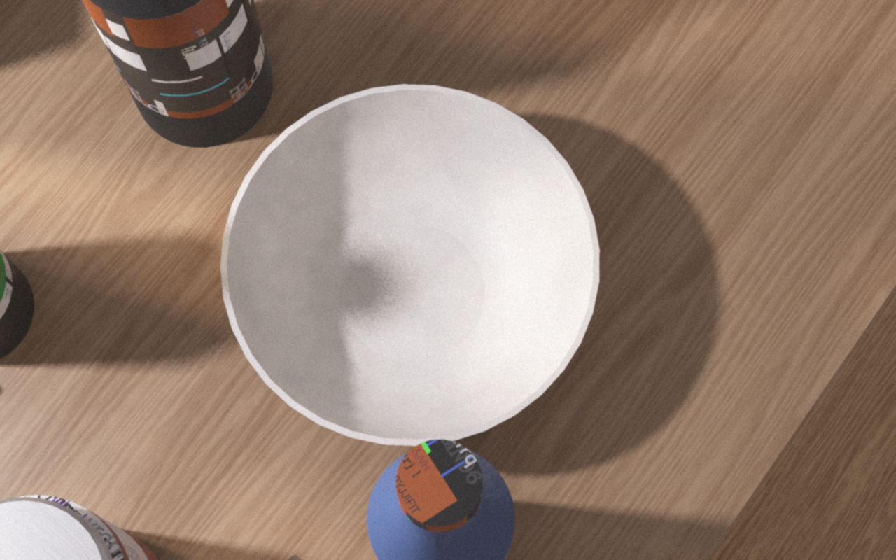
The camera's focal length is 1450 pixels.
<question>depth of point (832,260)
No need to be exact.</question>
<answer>76 centimeters</answer>
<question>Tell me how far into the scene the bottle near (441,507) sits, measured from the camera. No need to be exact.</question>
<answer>50 centimeters</answer>
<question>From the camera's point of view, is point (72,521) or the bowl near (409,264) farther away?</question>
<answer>the bowl near (409,264)</answer>
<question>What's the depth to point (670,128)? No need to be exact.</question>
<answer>78 centimeters</answer>
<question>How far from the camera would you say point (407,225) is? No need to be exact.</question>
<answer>76 centimeters</answer>
